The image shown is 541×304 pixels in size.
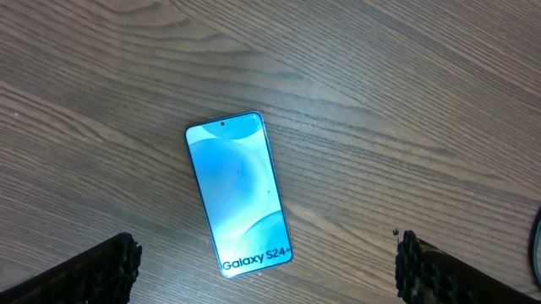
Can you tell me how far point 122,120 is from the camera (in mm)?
257

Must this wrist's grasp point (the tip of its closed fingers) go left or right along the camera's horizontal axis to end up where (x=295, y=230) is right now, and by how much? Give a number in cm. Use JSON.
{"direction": "right", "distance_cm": 2.6}

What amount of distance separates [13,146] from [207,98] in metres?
0.181

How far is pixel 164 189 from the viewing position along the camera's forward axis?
268 mm

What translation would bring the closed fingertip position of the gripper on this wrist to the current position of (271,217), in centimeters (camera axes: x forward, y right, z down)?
(17.9, 0.1, 3.1)

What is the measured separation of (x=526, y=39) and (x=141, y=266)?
47.1cm

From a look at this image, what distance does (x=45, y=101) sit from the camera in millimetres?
247

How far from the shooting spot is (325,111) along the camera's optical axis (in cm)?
27.8

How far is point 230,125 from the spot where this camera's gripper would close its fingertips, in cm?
17.8

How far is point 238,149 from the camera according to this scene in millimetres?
262

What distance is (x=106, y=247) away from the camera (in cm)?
8.1

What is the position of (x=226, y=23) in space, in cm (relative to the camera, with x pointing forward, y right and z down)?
(25.8, -4.2, -12.3)

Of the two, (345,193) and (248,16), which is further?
(345,193)

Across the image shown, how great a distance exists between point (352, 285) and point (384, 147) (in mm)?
157

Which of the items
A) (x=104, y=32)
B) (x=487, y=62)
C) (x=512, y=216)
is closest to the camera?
(x=104, y=32)

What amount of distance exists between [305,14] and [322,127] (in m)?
0.111

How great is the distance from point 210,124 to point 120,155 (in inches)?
3.59

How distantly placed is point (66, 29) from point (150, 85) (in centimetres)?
8.6

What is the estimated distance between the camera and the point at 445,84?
290 mm

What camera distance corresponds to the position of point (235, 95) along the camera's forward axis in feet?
0.873

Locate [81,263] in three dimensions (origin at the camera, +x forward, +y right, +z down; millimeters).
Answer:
(71, -49, 29)

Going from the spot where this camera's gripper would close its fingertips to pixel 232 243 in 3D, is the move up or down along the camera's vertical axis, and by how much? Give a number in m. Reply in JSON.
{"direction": "down", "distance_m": 0.057}

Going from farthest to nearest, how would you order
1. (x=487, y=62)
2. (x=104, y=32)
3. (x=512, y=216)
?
(x=512, y=216) > (x=487, y=62) > (x=104, y=32)

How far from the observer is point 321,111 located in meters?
0.278

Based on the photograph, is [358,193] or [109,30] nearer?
[109,30]

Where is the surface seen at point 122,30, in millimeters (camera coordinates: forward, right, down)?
(248, -136, -112)
